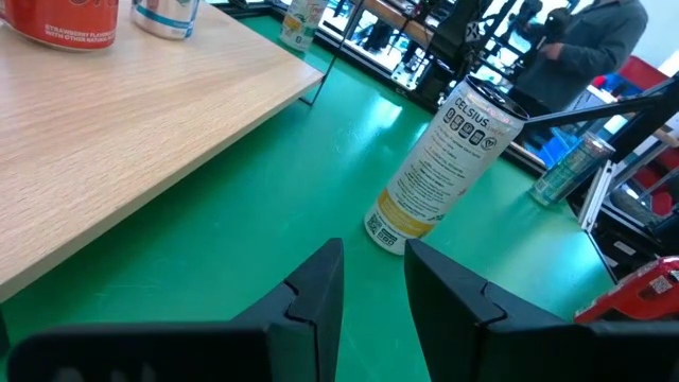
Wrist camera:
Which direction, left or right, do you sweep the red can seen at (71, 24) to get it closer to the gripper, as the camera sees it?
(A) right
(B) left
(A) right
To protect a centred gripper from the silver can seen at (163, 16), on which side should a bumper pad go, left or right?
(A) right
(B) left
(B) left
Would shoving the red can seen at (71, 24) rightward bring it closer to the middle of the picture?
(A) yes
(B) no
(A) yes
